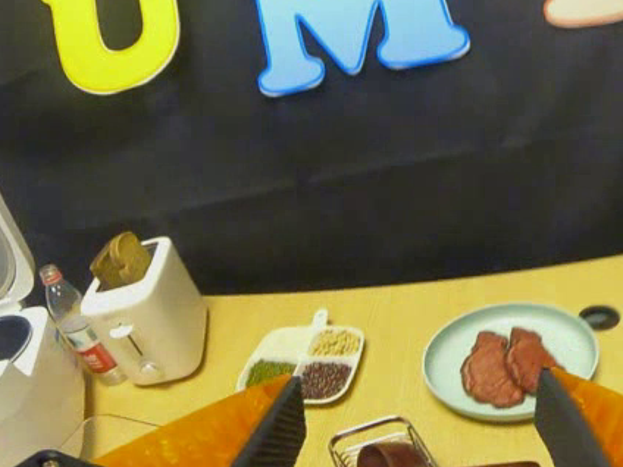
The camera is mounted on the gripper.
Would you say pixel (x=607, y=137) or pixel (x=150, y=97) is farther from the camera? Pixel (x=150, y=97).
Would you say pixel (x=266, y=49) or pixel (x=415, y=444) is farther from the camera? Pixel (x=266, y=49).
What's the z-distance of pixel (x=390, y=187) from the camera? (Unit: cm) 79.4 cm.
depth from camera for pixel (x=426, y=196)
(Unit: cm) 78.6 cm.
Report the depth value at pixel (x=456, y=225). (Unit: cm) 79.7 cm.
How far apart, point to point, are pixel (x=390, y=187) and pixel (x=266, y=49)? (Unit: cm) 33.9 cm.
